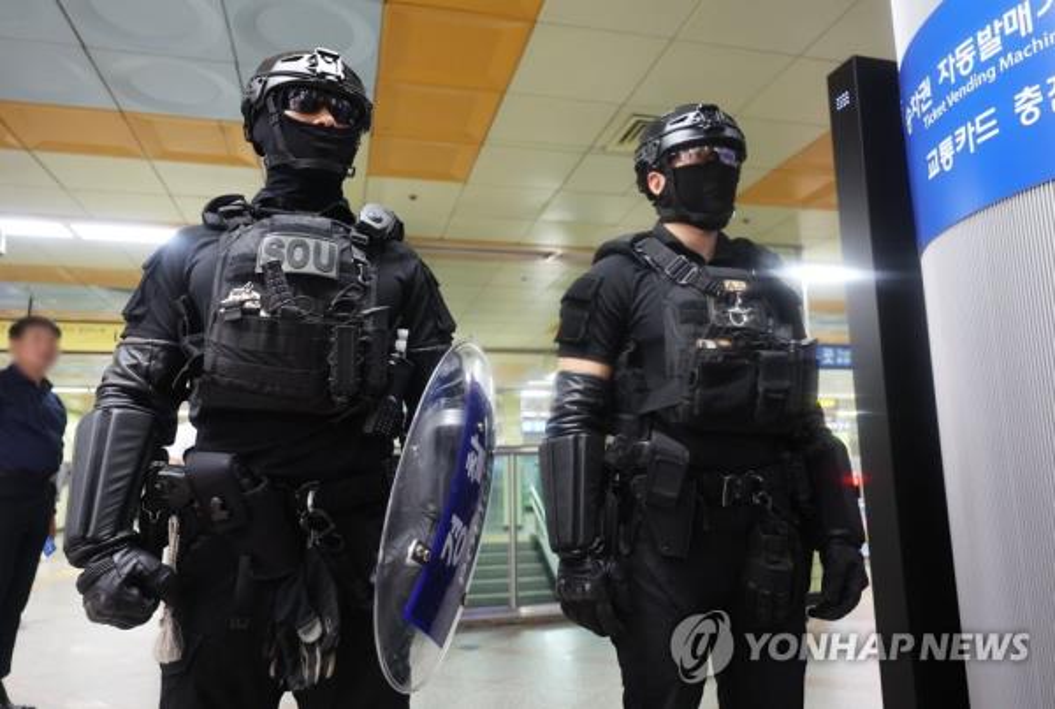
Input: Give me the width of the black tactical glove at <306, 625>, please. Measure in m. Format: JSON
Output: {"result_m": 0.11}
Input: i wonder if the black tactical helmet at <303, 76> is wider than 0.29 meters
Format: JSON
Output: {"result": false}
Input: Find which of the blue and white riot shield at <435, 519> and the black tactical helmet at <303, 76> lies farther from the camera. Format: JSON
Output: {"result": "black tactical helmet"}
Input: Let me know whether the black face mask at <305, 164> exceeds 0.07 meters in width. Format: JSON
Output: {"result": true}
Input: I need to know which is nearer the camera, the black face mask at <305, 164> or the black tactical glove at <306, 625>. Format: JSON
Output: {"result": "black tactical glove"}
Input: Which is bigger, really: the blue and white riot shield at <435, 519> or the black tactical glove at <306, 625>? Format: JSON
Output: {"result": "blue and white riot shield"}
